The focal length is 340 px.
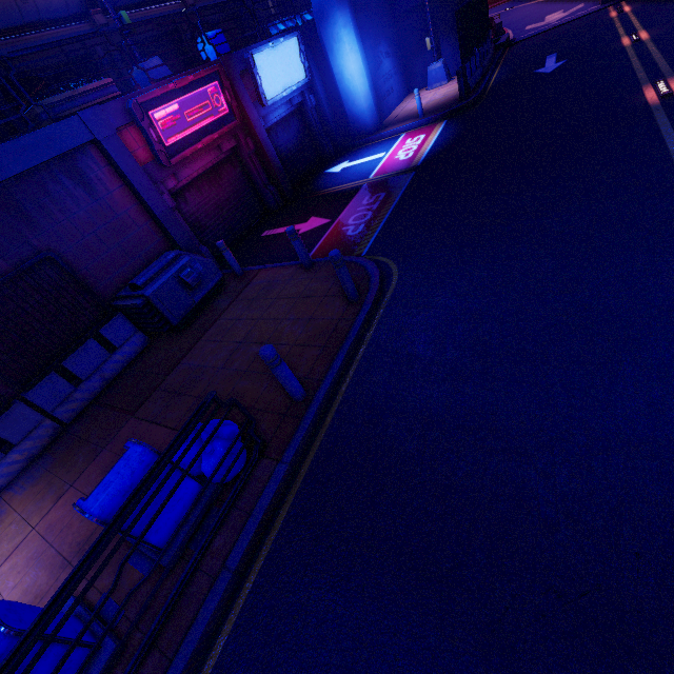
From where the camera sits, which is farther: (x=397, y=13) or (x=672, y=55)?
(x=397, y=13)

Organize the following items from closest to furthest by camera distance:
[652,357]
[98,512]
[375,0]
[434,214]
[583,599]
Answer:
1. [583,599]
2. [98,512]
3. [652,357]
4. [434,214]
5. [375,0]

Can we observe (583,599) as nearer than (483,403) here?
Yes

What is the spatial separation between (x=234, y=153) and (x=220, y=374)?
956 centimetres

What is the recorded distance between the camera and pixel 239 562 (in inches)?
147

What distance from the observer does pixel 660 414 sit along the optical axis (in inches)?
132

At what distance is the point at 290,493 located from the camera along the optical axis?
4.29 metres

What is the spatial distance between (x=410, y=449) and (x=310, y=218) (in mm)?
9183

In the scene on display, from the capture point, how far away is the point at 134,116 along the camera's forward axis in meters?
8.34

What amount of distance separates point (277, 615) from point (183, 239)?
9334 mm

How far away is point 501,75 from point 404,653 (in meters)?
20.3

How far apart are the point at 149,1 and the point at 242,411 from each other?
756 inches

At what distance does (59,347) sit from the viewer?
7254mm

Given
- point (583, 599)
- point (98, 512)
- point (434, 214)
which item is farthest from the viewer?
point (434, 214)

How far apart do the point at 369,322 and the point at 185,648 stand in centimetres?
483

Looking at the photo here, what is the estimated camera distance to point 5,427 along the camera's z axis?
650cm

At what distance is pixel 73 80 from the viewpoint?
7.67 meters

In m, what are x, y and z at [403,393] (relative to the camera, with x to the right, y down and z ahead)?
(0.94, 0.79, 4.73)

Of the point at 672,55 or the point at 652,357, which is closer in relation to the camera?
the point at 652,357

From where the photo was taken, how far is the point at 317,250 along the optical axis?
9.29 meters

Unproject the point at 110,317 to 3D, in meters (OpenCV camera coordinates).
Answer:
(-5.40, -0.46, 8.02)

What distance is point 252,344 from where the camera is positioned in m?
6.75

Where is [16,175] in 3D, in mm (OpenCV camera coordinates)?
(-6594, -3324, 6930)
